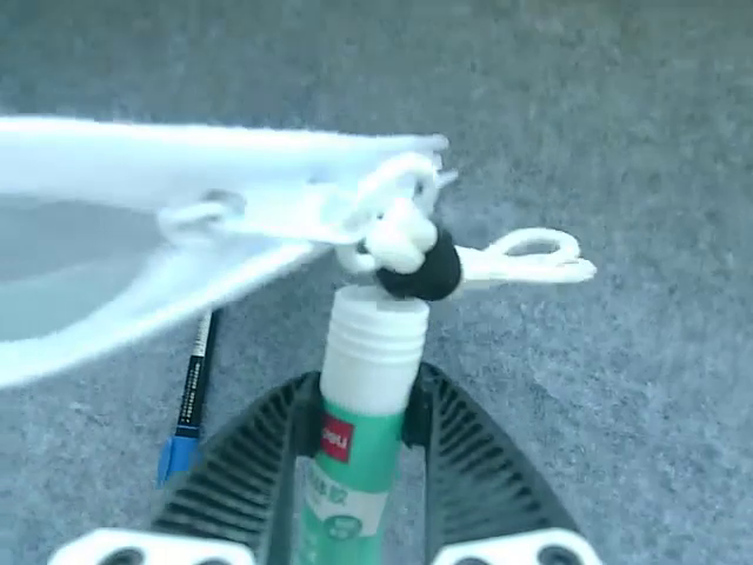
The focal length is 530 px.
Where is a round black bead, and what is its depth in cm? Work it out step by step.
Location: (426, 268)
Opposite edges: (395, 296), (455, 250)
Apparent size = sqrt((455 - 395)**2 + (296 - 250)**2) = 76 px
True size ~ 1.7 cm
Depth = focal length * true size / apparent size = 530 * 1.7 / 76 = 11.9 cm
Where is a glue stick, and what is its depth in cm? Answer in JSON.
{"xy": [374, 341], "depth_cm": 11.2}
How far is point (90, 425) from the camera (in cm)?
29.7
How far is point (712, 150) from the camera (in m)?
0.264
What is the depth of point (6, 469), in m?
0.301
